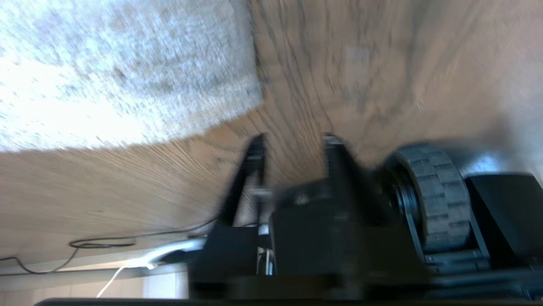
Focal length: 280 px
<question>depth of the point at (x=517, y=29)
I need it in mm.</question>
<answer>219</answer>
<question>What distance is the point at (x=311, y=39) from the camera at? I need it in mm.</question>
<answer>199</answer>
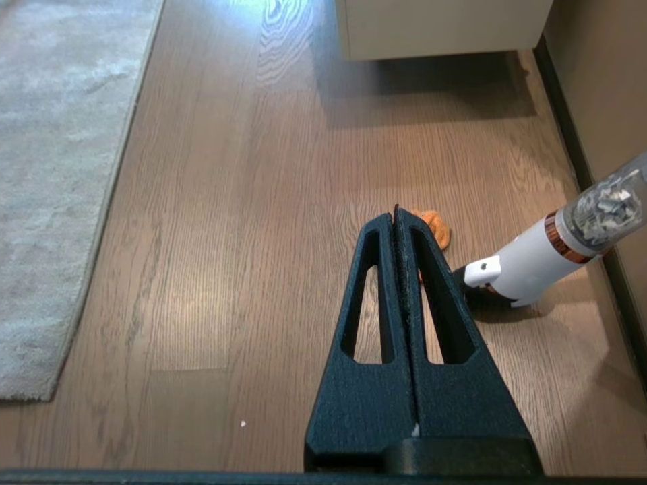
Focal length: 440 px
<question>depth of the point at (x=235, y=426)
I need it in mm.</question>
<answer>654</answer>
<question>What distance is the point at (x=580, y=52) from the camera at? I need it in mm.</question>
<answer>735</answer>
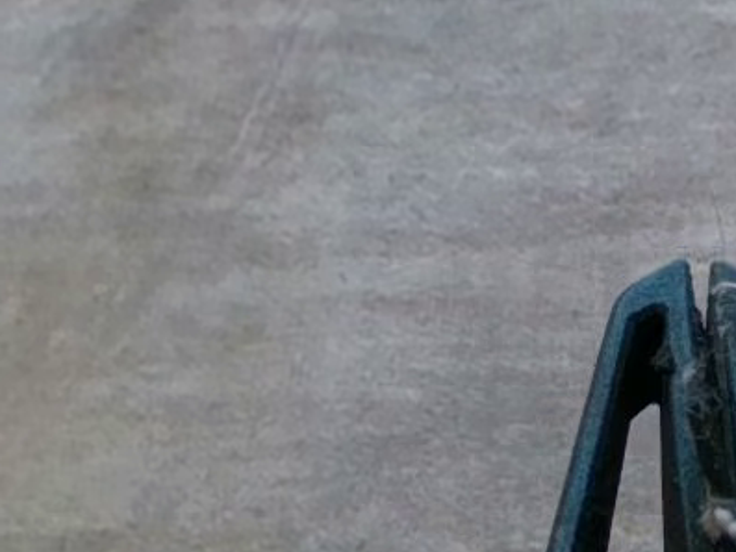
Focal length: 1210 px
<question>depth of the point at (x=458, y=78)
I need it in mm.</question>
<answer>921</answer>
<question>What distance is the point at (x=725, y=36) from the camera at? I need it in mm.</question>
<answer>893</answer>
